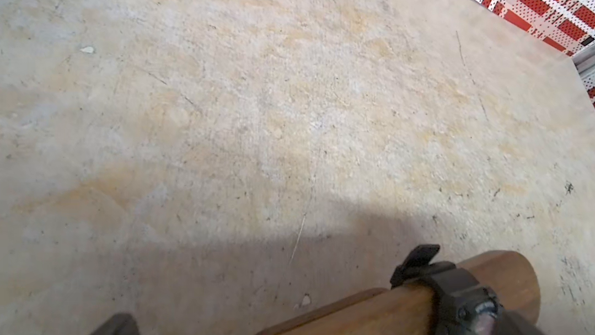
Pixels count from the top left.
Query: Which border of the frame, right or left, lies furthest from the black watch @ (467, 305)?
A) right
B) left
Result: B
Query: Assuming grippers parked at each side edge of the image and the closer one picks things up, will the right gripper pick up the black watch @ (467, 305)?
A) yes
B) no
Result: A
